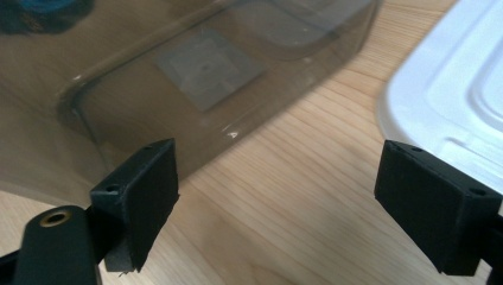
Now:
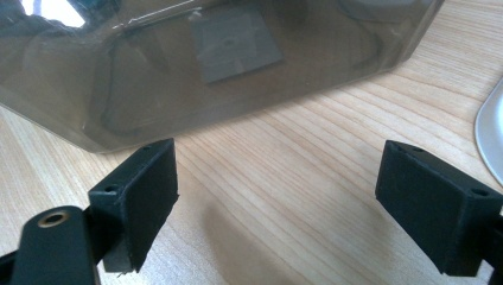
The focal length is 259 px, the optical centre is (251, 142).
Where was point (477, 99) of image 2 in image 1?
[382, 79]
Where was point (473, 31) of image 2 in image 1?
[387, 27]
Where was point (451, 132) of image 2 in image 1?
[359, 105]
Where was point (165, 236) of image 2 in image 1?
hidden
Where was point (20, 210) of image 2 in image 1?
out of view
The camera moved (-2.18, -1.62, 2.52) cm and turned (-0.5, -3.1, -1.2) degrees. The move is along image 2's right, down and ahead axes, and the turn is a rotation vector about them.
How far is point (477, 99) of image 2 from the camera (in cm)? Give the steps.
In image 1: (382, 79)
Lens distortion: small
Corrected for the turn = (382, 79) rotated by (0.5, 3.1, 1.2) degrees = (402, 78)
Disparity in x = 402 - 477 = -75 px
Pixels from centre = 402 - 251 = 151 px
Depth = (focal length * move right - pixels from centre * move ahead) / disparity = (259 * (-2.18) - 151 * 2.52) / (-75) = (-564.62 - 380.52) / (-75) = -945.14 / (-75) = 12.6 cm
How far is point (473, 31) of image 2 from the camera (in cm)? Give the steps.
In image 1: (387, 27)
Lens distortion: small
Corrected for the turn = (387, 27) rotated by (0.5, 3.1, 1.2) degrees = (409, 24)
Disparity in x = 409 - 473 = -64 px
Pixels from centre = 409 - 251 = 158 px
Depth = (focal length * move right - pixels from centre * move ahead) / disparity = (259 * (-2.18) - 158 * 2.52) / (-64) = (-564.62 - 398.16) / (-64) = -962.78 / (-64) = 15.0 cm
